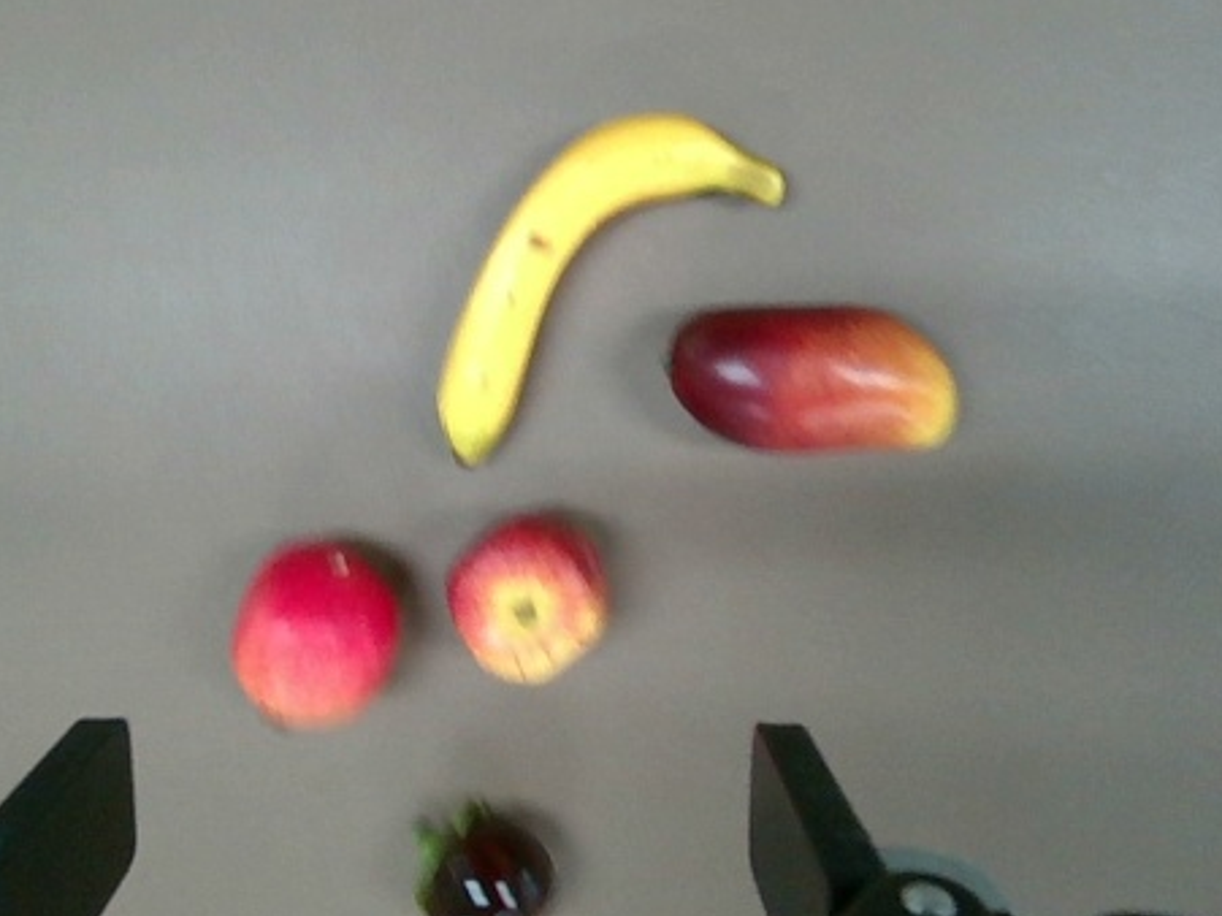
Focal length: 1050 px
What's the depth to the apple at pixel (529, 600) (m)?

I'd estimate 0.443 metres.

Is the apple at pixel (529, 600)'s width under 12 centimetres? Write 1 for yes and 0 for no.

1

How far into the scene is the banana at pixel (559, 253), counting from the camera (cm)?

Estimated at 45.6 centimetres.

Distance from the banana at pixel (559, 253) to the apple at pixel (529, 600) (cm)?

Looks like 14.9 centimetres.

